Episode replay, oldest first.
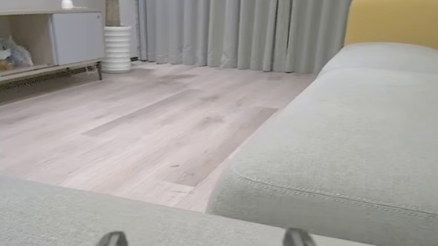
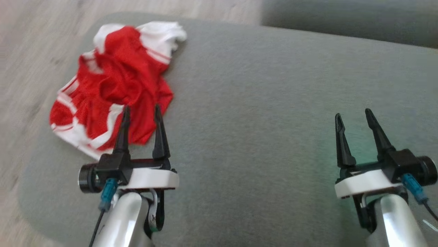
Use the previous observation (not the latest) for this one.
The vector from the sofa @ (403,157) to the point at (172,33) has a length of 3.60 m.
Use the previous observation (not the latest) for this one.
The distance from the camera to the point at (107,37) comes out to 3.31 m.
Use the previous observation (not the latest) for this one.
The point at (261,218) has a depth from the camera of 0.53 m.
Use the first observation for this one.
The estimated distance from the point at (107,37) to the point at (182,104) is 1.24 m.
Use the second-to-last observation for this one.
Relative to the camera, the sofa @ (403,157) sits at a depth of 0.58 m.
